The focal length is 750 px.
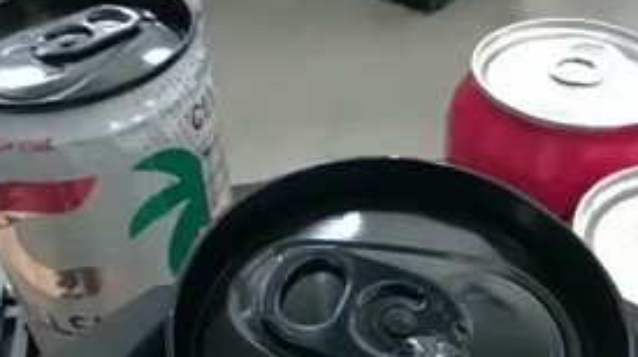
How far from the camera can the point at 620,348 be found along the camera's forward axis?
8.9 centimetres

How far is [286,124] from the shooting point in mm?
1940

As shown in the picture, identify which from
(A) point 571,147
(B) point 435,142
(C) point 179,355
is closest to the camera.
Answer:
(C) point 179,355

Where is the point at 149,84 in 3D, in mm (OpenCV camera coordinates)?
(-32, -18, 142)

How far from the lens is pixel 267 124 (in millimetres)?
1944

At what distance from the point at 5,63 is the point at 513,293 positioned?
11.0 centimetres

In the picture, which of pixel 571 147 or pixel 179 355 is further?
pixel 571 147

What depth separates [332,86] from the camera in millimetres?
2067

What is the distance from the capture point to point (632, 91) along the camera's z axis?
190 mm

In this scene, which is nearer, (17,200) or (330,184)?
(330,184)

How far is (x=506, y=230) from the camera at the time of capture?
9.8cm

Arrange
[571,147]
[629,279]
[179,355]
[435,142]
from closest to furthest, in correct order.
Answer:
[179,355] < [629,279] < [571,147] < [435,142]

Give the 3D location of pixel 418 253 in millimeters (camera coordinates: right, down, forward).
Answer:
(13, 10, 95)

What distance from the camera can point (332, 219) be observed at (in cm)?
10.0

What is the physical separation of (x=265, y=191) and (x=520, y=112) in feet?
0.34

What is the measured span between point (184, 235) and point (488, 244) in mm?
82

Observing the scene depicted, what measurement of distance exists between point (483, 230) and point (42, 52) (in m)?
0.10

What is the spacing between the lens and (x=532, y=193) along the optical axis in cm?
18.4

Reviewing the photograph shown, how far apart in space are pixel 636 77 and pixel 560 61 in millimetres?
20

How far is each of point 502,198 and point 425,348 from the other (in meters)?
0.02

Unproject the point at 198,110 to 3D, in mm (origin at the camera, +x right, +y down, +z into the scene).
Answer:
(-25, -14, 154)

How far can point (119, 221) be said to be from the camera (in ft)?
0.49

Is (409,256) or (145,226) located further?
(145,226)
